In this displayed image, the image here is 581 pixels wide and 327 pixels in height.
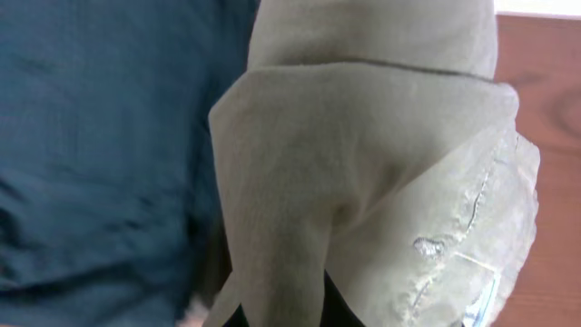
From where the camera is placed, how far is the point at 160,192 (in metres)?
0.20

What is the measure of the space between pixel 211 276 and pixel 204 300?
1.6 centimetres

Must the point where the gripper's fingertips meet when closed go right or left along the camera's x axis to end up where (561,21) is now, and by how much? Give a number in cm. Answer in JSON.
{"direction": "right", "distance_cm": 27.4}

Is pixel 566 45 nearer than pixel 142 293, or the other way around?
pixel 142 293

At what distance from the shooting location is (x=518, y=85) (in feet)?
0.93

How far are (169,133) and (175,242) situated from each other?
0.249 feet

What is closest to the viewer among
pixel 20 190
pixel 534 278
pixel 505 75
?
pixel 20 190

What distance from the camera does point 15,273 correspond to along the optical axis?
18.9 cm

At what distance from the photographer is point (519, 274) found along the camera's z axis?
0.25 meters

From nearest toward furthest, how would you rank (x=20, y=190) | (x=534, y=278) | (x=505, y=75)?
(x=20, y=190) → (x=534, y=278) → (x=505, y=75)

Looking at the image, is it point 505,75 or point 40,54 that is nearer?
point 40,54

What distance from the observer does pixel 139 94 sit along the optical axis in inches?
8.24

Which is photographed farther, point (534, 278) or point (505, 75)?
point (505, 75)

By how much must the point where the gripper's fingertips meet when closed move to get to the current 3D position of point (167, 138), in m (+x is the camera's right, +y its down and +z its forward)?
(-0.087, -0.052, 0.111)

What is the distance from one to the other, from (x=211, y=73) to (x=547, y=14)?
341 mm

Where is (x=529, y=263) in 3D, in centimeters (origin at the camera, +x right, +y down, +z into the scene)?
(20.3, 8.5, 24.9)

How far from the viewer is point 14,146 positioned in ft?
0.65

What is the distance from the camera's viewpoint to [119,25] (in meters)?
0.21

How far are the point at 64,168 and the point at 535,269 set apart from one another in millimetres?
377

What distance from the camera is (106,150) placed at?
0.672 feet

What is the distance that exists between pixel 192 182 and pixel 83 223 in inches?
3.04

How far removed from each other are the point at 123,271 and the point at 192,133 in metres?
0.10

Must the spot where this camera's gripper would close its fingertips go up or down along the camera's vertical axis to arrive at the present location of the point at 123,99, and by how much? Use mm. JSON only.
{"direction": "up", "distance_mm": 80}

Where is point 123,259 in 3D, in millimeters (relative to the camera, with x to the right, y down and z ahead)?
(-114, 64, 198)

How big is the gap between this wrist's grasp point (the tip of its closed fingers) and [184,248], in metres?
0.14

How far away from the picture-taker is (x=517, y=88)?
281mm

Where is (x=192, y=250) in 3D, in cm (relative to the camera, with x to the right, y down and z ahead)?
(-7.1, 6.0, 20.6)
